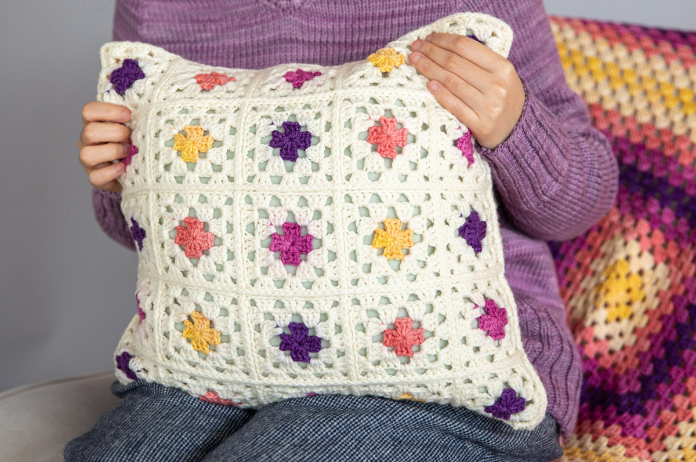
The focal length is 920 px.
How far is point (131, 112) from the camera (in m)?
1.026
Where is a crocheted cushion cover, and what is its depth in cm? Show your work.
Pixel: (314, 232)
Edge pixels: (98, 97), (543, 392)
Size in pixels = √((543 - 98)² + (392 - 97)²) = 534 px
Real size ≈ 55.0 cm
Distance = focal length × real size / size in pixels = 920 × 55.0 / 534 = 94.8 cm
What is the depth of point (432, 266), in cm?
94.0
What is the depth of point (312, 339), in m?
0.938
